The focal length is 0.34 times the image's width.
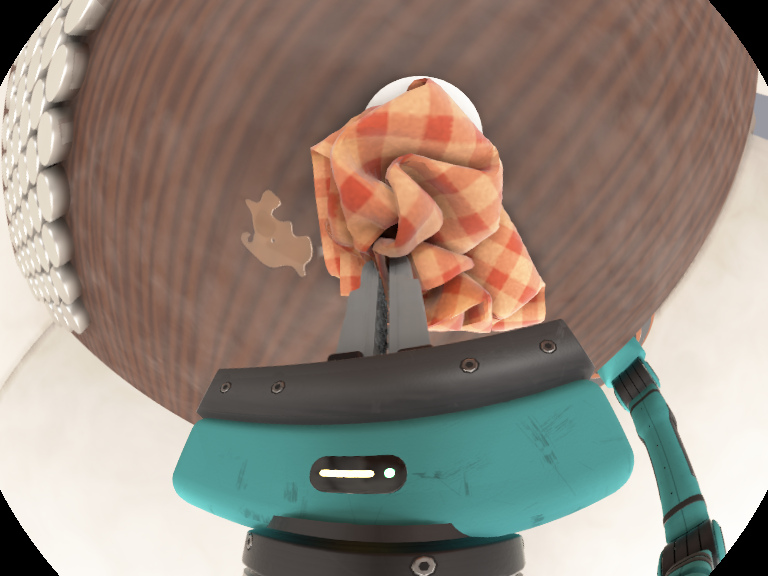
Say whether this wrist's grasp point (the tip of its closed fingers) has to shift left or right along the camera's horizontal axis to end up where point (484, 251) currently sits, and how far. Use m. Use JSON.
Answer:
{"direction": "right", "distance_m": 0.063}

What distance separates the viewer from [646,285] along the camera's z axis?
18.5cm

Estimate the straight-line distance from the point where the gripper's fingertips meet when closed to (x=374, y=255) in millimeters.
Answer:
23

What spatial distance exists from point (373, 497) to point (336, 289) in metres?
0.17

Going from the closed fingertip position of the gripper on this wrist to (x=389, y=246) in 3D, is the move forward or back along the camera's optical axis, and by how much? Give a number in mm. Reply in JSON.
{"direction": "back", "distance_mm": 36}

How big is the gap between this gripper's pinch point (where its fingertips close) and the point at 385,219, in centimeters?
4.6

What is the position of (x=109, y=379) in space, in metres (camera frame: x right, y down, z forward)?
(-1.342, 0.447, 0.709)

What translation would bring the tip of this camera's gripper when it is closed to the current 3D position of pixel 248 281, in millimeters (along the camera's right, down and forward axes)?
(-112, 4, 39)

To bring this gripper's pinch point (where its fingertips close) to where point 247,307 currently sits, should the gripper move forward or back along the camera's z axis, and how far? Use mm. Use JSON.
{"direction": "forward", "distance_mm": 53}

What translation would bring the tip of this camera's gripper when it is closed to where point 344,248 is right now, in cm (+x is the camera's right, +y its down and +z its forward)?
(-2.7, -1.5, 0.4)

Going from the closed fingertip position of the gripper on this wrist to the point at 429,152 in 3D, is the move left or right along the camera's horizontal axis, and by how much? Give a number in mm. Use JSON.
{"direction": "right", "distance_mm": 19}

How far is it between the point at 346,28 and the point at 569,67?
144 millimetres

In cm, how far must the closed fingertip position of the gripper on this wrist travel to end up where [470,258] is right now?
5.3

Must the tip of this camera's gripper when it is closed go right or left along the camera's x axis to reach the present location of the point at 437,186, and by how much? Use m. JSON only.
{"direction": "right", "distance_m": 0.023}

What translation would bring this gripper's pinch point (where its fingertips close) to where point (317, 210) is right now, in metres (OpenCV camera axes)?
(-0.046, -0.041, 0.009)

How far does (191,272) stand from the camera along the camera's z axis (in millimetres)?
187

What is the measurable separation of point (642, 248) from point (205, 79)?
0.39m

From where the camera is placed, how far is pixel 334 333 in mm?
218

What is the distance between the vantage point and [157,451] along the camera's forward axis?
26.69 inches

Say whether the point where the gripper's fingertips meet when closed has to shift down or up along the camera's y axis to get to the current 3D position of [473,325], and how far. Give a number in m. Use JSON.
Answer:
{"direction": "down", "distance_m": 0.035}
